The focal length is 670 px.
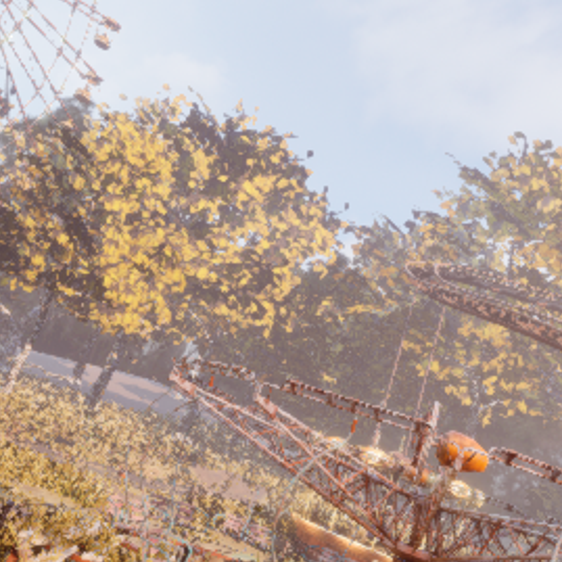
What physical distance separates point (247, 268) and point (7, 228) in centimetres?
2587

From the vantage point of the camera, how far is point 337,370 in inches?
2844

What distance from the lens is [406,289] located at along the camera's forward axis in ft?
219

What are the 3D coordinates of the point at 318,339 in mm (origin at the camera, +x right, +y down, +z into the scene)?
(4048, 6215, 77873)

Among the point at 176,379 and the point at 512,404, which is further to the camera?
the point at 512,404

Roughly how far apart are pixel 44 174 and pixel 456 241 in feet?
174

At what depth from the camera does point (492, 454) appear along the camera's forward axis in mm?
7670

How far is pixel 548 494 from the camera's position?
210 feet

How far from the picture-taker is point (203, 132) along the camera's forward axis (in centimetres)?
5827

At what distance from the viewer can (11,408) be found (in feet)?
124

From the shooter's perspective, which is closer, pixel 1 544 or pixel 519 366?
pixel 1 544

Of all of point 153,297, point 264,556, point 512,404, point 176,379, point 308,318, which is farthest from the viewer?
point 308,318

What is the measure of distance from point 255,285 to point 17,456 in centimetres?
3775

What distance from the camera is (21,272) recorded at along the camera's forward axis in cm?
3720

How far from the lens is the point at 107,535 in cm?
1252

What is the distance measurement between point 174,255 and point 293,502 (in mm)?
19365

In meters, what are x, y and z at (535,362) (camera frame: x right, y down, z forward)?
(22.09, 6.70, 61.18)

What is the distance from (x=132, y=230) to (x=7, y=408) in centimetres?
1575

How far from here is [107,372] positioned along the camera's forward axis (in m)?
57.3

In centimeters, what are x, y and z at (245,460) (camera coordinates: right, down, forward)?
(-404, 1867, 7346)

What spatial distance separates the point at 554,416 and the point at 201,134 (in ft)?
141

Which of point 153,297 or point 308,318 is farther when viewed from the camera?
point 308,318

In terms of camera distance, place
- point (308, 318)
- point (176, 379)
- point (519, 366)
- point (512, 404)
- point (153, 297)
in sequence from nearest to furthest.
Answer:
1. point (176, 379)
2. point (153, 297)
3. point (519, 366)
4. point (512, 404)
5. point (308, 318)
